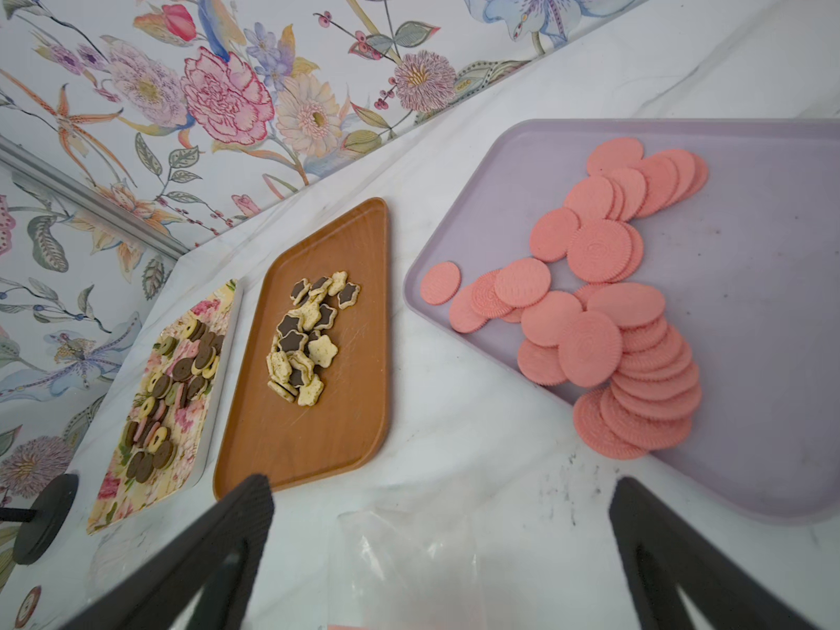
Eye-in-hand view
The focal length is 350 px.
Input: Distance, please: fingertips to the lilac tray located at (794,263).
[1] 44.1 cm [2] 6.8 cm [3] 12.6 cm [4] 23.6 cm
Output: [4]
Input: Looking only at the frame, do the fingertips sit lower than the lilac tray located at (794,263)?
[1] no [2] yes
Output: [2]
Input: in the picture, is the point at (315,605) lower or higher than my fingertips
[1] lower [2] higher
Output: [1]
